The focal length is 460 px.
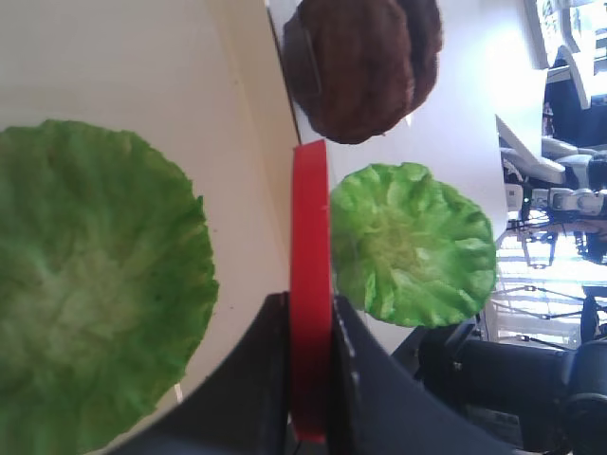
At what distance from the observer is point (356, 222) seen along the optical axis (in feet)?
1.034

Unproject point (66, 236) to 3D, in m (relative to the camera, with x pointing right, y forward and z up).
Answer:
(-0.085, 0.167, -0.011)

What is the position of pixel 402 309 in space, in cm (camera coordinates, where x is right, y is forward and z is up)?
(6.9, 32.5, -7.2)

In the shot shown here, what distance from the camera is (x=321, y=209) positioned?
0.099 metres

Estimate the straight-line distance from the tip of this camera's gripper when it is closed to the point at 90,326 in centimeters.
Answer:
9.6

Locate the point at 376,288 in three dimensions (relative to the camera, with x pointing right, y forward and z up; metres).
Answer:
(0.051, 0.328, -0.058)

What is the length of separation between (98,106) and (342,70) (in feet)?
0.427

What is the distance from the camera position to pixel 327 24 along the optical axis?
0.852 feet

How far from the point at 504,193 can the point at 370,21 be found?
1.573 ft

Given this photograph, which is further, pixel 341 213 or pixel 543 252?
pixel 543 252

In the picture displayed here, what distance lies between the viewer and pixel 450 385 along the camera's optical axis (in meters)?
0.458

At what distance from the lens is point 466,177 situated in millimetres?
540

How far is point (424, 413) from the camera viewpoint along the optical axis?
2.69 inches

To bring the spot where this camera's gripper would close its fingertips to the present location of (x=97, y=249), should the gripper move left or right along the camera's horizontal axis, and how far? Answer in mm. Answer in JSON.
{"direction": "left", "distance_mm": 79}

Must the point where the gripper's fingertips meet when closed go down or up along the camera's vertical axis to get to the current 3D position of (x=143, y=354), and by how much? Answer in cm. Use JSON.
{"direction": "down", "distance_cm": 3.1}

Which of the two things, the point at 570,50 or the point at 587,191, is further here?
the point at 570,50

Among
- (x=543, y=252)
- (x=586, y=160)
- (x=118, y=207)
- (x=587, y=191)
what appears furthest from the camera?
(x=543, y=252)

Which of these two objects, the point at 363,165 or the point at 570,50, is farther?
the point at 570,50

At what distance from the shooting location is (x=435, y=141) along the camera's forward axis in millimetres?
480

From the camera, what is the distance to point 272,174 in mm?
275

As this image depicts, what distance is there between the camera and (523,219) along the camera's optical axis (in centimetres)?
136.3

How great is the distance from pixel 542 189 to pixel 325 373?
1365 millimetres

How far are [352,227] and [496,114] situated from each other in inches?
24.87

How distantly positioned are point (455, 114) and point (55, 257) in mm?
461

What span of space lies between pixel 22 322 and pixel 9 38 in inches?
4.13

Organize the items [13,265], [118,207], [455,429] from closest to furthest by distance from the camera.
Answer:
[455,429], [13,265], [118,207]

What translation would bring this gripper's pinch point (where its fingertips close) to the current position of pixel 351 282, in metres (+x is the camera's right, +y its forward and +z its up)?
(0.032, 0.202, -0.024)
